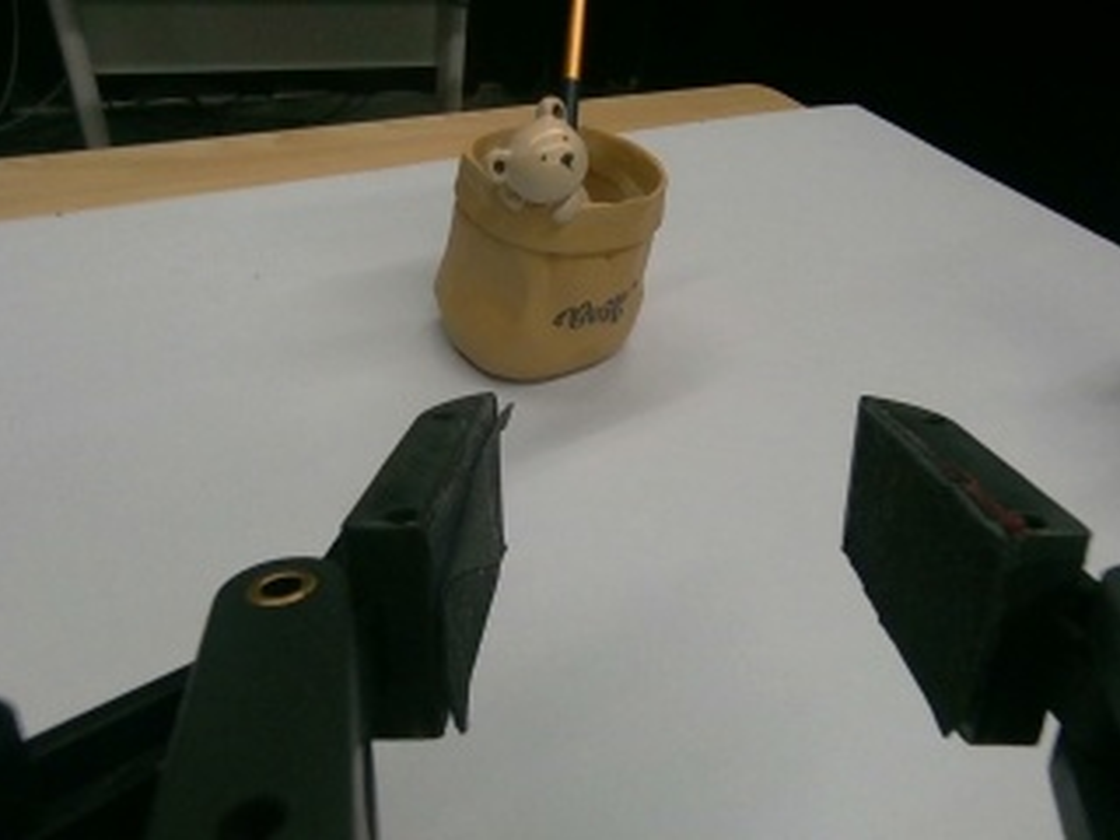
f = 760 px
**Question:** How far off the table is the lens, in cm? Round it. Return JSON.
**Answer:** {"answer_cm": 20}

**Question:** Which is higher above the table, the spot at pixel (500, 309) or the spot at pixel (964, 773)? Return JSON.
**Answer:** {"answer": "spot at pixel (500, 309)"}

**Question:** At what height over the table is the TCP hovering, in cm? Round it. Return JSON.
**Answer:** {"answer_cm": 12}

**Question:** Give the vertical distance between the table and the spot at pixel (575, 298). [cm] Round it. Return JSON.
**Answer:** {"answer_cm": 4}

